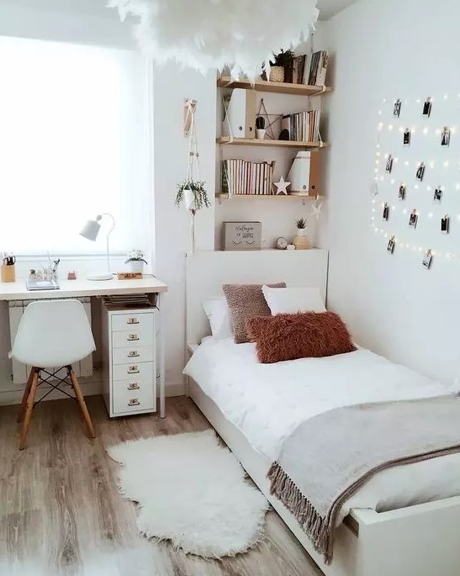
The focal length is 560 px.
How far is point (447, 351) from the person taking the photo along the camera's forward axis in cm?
301

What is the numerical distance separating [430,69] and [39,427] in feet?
10.0

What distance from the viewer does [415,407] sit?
97.8 inches

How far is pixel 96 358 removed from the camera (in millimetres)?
3969

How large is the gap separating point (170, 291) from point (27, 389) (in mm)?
1124

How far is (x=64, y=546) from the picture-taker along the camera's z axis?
2.28 m

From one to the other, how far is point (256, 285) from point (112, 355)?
104 centimetres

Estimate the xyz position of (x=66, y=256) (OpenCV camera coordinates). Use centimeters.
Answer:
(-111, -22, 381)

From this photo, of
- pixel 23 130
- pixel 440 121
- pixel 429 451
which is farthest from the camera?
pixel 23 130

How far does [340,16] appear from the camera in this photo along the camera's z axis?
3.85m

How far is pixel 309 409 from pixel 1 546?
1.38 m

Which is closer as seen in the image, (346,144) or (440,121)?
(440,121)

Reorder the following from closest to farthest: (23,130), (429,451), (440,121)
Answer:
(429,451) → (440,121) → (23,130)

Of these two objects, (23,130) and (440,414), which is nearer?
(440,414)

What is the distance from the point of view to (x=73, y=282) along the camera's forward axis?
3.58 meters

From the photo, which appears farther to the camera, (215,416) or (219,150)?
(219,150)

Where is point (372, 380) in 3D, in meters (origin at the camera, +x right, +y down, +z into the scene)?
(0.73, 0.47, 2.85)

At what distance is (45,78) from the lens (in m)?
3.59

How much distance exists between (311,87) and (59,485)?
3.01 metres

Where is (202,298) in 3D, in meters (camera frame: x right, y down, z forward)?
(-0.19, 0.07, 3.90)

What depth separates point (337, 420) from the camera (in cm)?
234

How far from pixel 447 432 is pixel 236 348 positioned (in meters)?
1.46

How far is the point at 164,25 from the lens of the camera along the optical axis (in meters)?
1.51
